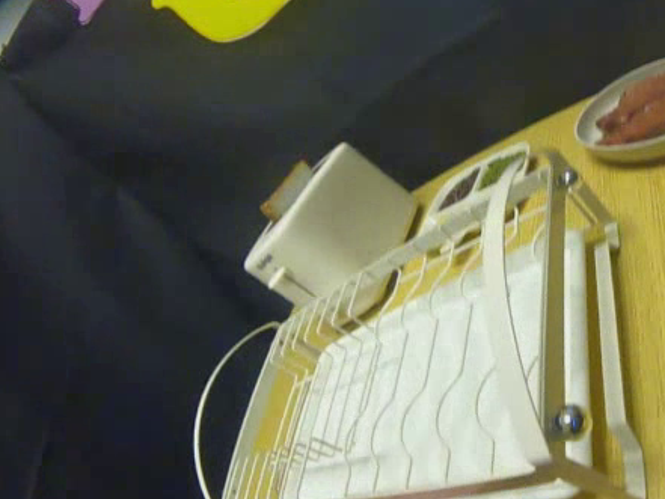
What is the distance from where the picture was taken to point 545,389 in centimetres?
16.7

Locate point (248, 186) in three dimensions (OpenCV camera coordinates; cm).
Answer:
(-18.0, -14.6, 99.3)

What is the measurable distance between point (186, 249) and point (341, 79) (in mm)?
604

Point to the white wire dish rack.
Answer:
[430, 371]

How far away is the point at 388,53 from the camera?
2.318 ft

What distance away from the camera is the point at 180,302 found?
1.12 metres

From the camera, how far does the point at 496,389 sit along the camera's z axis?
312 mm

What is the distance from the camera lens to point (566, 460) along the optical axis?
0.15 meters

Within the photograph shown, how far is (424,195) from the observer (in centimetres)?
78.6

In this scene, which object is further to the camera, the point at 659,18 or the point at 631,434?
the point at 659,18

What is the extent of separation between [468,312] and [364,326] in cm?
15.0

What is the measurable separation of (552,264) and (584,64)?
1.643ft

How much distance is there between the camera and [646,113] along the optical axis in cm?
41.9

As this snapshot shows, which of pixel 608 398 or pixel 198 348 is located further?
pixel 198 348

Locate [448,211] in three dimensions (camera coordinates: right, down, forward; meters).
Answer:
(0.141, -0.053, 0.603)

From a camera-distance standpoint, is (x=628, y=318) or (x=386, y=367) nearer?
(x=628, y=318)

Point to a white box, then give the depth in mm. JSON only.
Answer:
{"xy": [332, 220], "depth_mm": 600}

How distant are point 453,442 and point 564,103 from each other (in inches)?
22.22

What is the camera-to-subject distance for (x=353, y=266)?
585 millimetres
